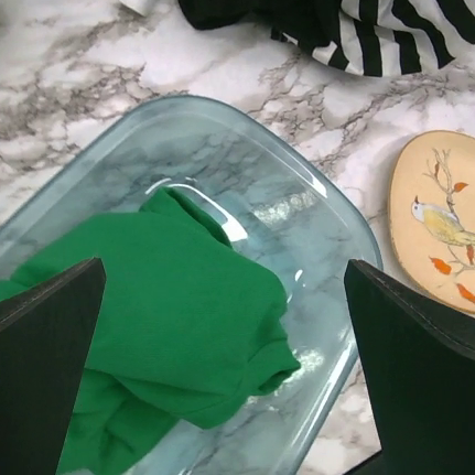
If the end effector travels 70 cm straight along where it's pointed, does it stop short of the black-and-white striped garment at pixel [427, 1]? True or false?
False
The black-and-white striped garment at pixel [427, 1], left or right of the fingertips, and how much?
Right: 17 cm
What is the current distance between the fingertips and the fabric at pixel [375, 11]?
39 cm
The green cloth at pixel [189, 342]: still ahead of the fingertips after they advance 6 cm in the direction they face? True or false?
False
